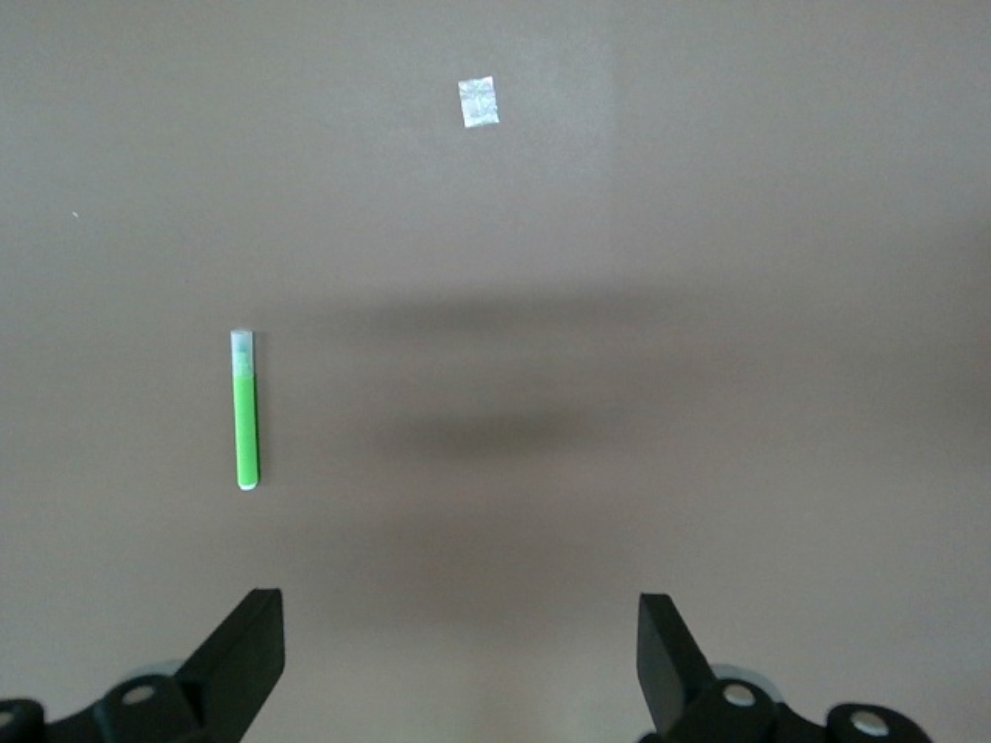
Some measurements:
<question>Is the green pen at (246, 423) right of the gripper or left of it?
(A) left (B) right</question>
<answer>(A)</answer>
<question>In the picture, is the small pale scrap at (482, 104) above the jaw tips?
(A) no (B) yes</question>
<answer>(B)</answer>
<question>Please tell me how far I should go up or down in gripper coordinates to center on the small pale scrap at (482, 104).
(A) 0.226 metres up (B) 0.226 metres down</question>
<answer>(A)</answer>
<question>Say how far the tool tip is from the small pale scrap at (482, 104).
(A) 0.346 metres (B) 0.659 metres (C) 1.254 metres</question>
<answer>(A)</answer>
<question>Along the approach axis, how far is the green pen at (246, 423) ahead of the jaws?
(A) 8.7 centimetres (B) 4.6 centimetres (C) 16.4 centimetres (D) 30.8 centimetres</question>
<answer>(D)</answer>
